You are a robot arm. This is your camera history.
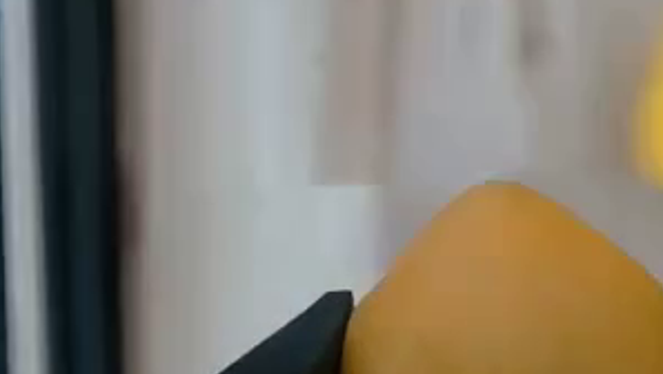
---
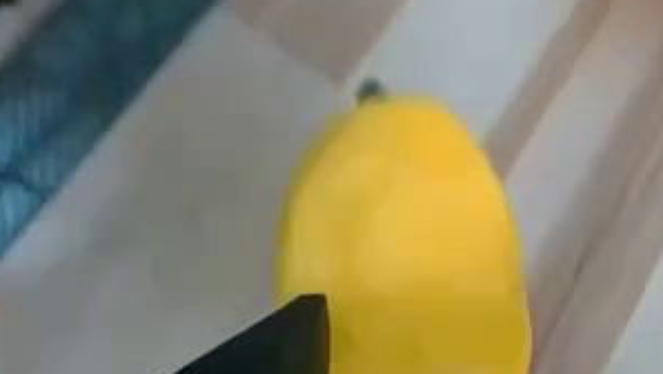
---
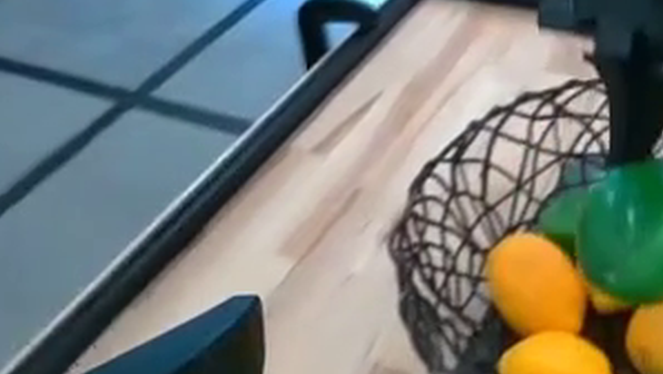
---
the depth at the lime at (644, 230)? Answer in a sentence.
I'd estimate 12.8 inches.

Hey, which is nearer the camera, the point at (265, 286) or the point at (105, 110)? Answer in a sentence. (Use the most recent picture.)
The point at (265, 286) is nearer.

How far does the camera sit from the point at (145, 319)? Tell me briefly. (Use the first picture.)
Roughly 10.8 inches from the viewpoint.

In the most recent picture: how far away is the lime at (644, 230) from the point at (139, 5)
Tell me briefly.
Best guess: 115.3 inches.

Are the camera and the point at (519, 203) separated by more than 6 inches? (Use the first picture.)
No

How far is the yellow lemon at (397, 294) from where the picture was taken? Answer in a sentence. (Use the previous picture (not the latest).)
Its depth is about 4.6 inches.

